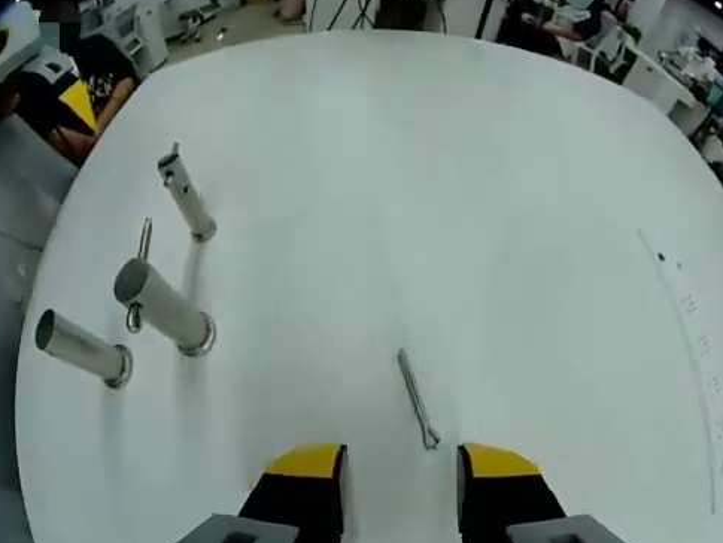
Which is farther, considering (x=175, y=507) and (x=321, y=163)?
(x=321, y=163)

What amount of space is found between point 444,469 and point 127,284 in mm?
156

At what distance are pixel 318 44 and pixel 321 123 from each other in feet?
0.784

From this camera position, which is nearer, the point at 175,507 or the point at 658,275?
the point at 175,507

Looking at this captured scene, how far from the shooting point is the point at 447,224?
19.4 centimetres

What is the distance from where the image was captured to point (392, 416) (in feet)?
0.443

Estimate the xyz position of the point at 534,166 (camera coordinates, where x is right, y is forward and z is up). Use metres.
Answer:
(0.146, 0.235, 0.095)

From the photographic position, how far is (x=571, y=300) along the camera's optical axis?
0.554 feet

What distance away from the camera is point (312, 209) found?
0.198 meters

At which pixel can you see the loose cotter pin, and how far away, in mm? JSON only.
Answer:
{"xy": [415, 400], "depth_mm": 138}

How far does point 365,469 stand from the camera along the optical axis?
0.122 metres

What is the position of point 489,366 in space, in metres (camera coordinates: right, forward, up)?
(0.066, 0.148, -0.048)

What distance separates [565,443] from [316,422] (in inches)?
5.18

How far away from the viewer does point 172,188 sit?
0.472ft

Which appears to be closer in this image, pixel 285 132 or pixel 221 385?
pixel 221 385

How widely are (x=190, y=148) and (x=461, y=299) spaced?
25.4 cm

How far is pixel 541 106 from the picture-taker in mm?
305

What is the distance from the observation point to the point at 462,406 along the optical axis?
0.137m
